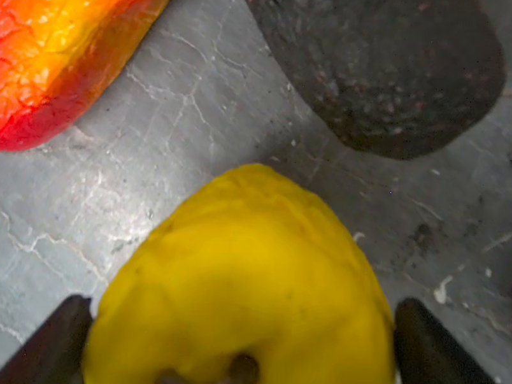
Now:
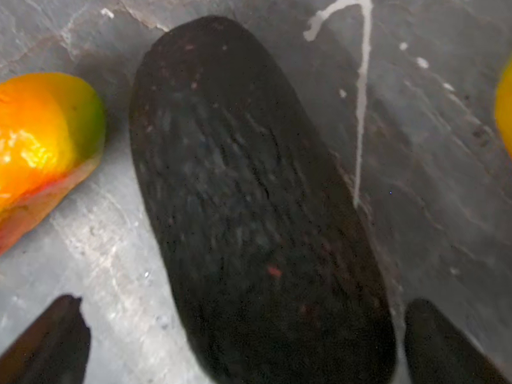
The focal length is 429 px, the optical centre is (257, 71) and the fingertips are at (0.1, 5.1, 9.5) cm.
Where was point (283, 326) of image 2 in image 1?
[406, 26]
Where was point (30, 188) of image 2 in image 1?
out of view
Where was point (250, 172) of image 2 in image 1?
out of view
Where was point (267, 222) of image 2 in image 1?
out of view
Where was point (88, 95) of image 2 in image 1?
out of view
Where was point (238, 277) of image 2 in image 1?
out of view
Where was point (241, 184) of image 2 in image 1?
out of view
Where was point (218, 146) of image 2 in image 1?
out of view
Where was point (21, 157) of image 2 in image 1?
out of view
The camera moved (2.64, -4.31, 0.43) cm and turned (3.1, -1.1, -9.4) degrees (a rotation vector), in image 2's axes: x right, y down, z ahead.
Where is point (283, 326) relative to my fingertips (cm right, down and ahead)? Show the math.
In image 1: (406, 26)
Lens distortion: small, but non-square pixels can throw off triangulation
Depth by eye ~ 8.0 cm
Right of the camera ~ 0.5 cm
Down from the camera ~ 4.4 cm
From the fingertips = (right, down, depth) - fingertips = (0.5, 4.4, 8.0) - (0.1, 5.1, 9.5) = (0.4, -0.7, -1.5) cm
Would closing now pinch that exact spot? maybe
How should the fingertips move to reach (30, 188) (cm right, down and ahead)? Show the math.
In image 1: out of view, so can't triangulate
Depth by eye ~ 10.5 cm
Right of the camera ~ -5.6 cm
Down from the camera ~ 2.7 cm
From the fingertips = (right, down, depth) - fingertips = (-5.6, 2.7, 10.5) - (0.1, 5.1, 9.5) = (-5.7, -2.4, 1.0) cm
Would closing now pinch that exact spot? no
